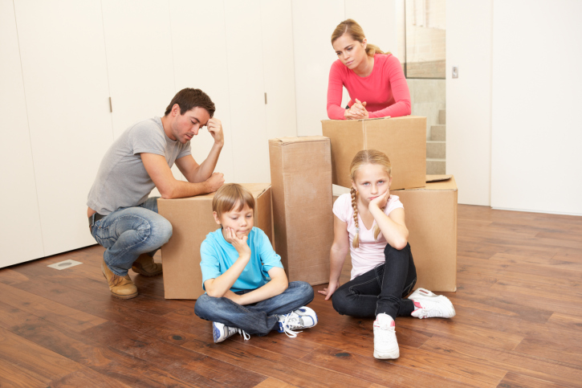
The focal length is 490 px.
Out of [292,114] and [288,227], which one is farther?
[292,114]

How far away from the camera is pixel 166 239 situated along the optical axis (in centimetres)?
204

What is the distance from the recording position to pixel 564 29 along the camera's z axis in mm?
3164

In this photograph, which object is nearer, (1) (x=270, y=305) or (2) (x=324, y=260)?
(1) (x=270, y=305)

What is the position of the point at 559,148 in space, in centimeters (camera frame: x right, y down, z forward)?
(181, -31, 329)

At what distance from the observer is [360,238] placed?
1.91 metres

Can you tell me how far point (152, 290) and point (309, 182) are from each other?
91 centimetres

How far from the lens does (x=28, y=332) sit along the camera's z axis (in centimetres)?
186

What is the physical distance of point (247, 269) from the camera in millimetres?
1782

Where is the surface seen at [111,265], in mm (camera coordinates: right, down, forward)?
(-814, 323, 2201)

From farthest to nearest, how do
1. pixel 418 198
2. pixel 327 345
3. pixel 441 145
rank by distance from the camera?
pixel 441 145, pixel 418 198, pixel 327 345

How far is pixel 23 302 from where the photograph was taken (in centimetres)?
220

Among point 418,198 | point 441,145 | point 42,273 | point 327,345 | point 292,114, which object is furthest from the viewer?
point 292,114

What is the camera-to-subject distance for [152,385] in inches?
56.8

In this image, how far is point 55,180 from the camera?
2.95 metres

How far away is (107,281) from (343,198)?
4.18ft

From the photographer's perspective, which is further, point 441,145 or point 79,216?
point 441,145

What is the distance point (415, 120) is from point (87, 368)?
5.06 feet

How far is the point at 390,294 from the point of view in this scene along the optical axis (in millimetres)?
1671

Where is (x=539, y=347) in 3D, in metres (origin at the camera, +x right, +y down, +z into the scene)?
(0.79, 0.49, 1.55)

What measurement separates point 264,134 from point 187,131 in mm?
2320

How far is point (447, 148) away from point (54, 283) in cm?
288

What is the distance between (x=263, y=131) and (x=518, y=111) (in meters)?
2.10
